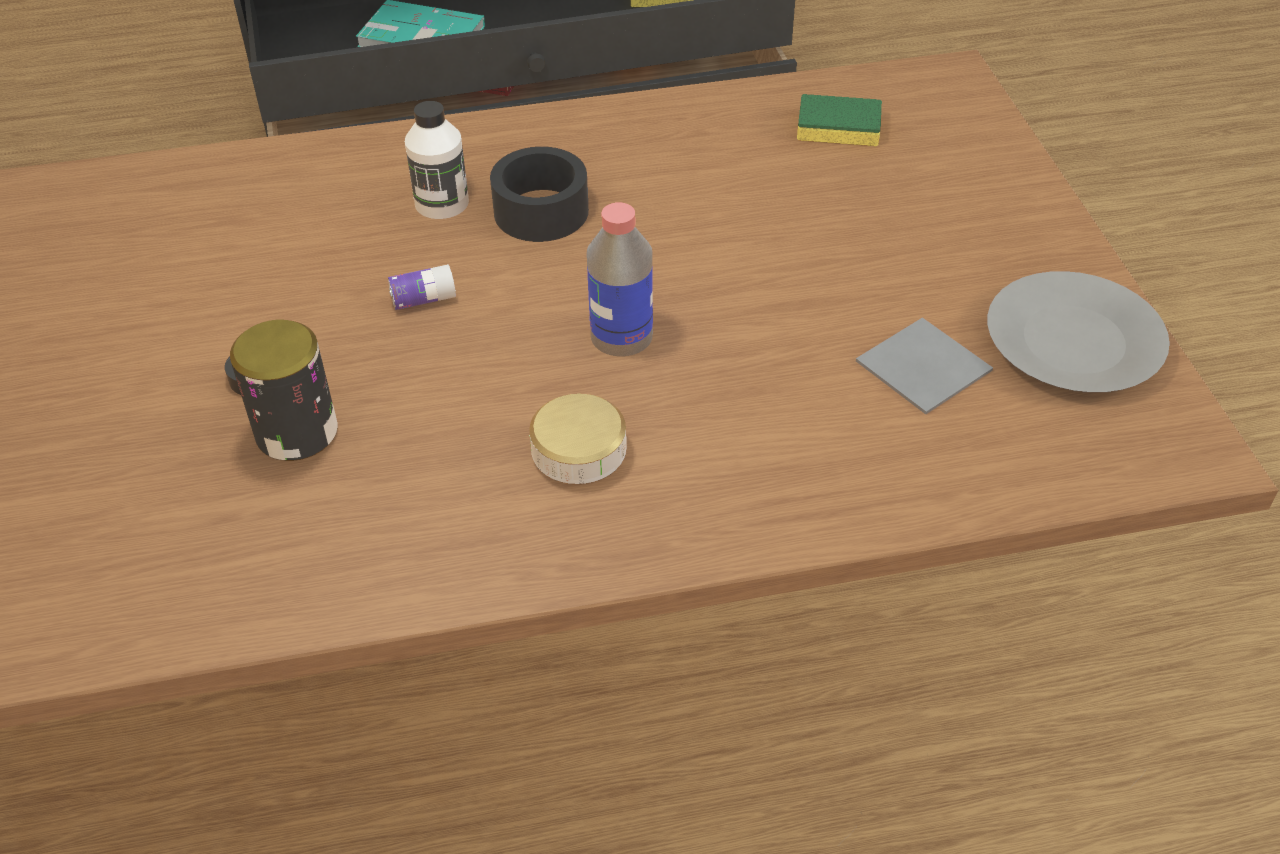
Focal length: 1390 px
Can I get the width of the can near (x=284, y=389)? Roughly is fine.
7 cm.
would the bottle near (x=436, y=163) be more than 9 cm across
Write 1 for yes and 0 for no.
0
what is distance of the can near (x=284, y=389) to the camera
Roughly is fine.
117 cm.
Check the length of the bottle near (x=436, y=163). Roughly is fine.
13 cm.
